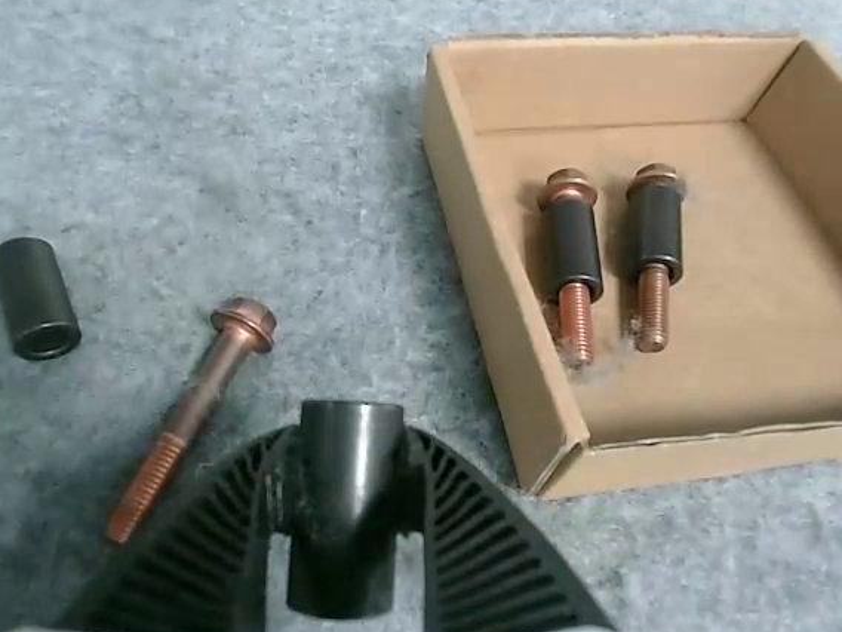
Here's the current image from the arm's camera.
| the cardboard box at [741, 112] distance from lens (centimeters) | 28.5 |
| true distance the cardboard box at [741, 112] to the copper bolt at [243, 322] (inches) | 9.1 |
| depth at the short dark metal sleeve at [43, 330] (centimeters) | 18.5 |
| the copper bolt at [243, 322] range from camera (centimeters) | 19.3 |
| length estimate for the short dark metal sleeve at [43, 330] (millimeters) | 37 |
